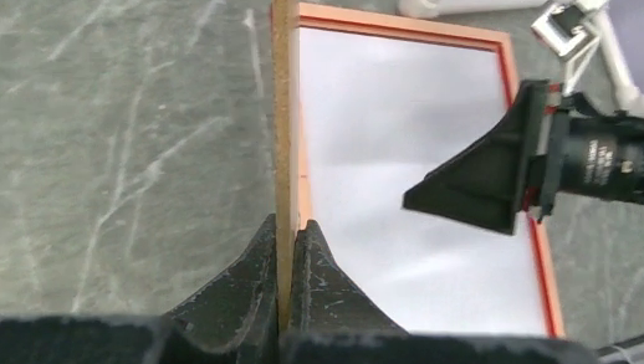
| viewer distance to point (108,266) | 45.3 cm |
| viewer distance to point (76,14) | 47.9 cm |
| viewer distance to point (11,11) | 45.5 cm |
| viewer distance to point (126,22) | 49.8 cm |
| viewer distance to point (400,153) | 61.4 cm |
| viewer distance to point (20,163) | 43.7 cm |
